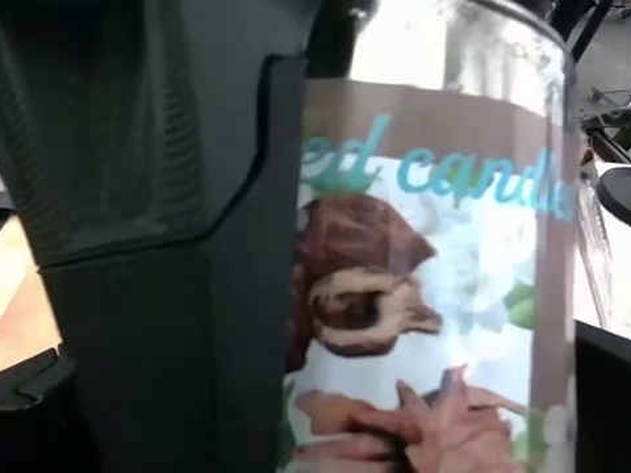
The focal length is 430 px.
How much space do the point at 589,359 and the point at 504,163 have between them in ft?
0.134

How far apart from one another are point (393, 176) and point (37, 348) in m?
0.335

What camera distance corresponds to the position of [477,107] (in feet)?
0.209

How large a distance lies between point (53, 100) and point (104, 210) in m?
0.014

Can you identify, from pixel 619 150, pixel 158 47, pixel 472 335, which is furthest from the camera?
pixel 619 150

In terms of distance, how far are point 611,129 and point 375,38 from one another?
0.770 metres

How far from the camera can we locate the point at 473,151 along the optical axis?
0.207ft

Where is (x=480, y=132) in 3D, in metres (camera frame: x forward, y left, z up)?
(0.064, -0.024, 0.015)

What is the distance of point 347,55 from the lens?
0.052 m

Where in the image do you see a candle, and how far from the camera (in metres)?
(434,327), 0.053 metres

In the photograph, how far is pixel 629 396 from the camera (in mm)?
70

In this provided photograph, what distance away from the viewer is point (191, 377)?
1.55 inches

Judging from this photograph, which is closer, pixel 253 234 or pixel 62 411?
pixel 253 234

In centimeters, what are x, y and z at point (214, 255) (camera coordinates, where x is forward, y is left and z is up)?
(3.7, 0.9, -0.2)

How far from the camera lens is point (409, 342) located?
52mm

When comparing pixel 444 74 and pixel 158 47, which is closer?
pixel 158 47

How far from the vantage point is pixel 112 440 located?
0.147 ft

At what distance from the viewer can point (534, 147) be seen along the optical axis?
0.067m
